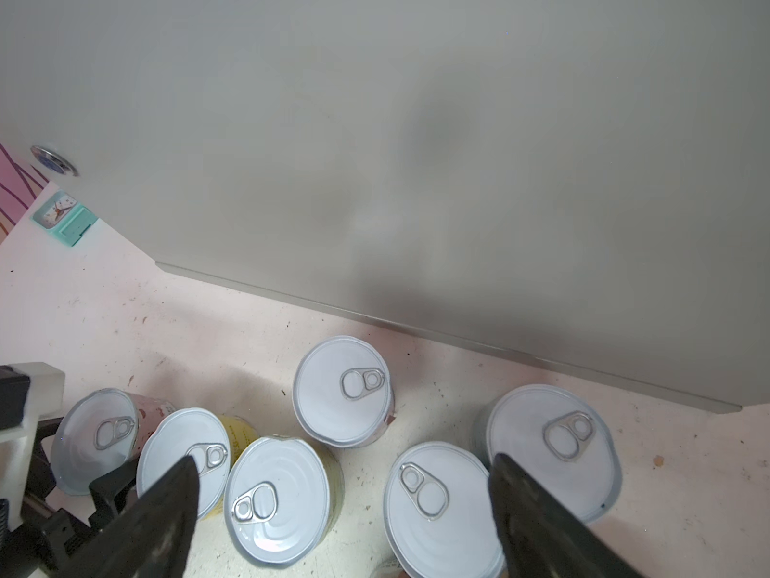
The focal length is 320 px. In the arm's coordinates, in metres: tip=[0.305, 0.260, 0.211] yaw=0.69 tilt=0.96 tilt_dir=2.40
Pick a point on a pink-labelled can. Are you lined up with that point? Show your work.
Pink-labelled can: at (108, 426)
Going straight down, the gripper lands at: (381, 470)
Gap right in the picture ≈ -0.215 m
Gap up in the picture ≈ 0.031 m
Picture right, in the arm's axes = (cos(yaw), sin(yaw)) = (cos(0.69), sin(0.69)) = (0.771, 0.637)
Picture up, in the arm's axes = (-sin(yaw), cos(yaw)) = (-0.637, 0.771)
Move = gap right × picture right + gap up × picture up = -0.215 × (0.771, 0.637) + 0.031 × (-0.637, 0.771) = (-0.186, -0.113) m
Target = tip + move = (0.305, 0.260) + (-0.186, -0.113) = (0.119, 0.147) m
Length of the move = √((-0.186)² + (-0.113)²) = 0.218 m
Lined up (within 0.02 m)? 0.218 ≥ 0.02, so no
